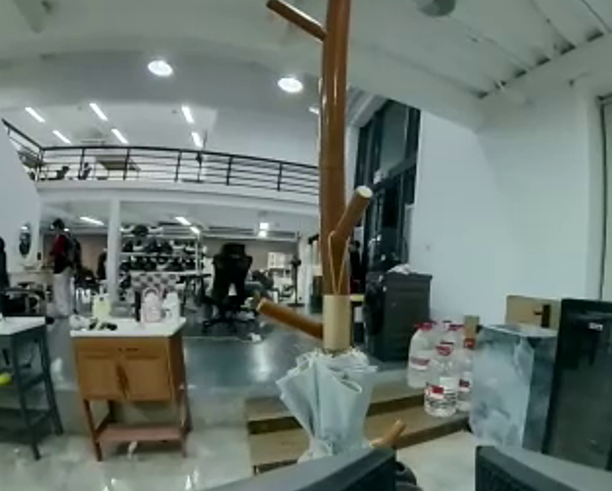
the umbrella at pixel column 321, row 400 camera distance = 0.3 meters
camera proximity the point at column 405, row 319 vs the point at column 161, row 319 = the point at column 161, row 319
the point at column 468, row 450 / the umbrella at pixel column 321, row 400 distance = 1.7 meters
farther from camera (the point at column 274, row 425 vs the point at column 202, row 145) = the point at column 202, row 145
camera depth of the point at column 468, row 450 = 1.3 meters
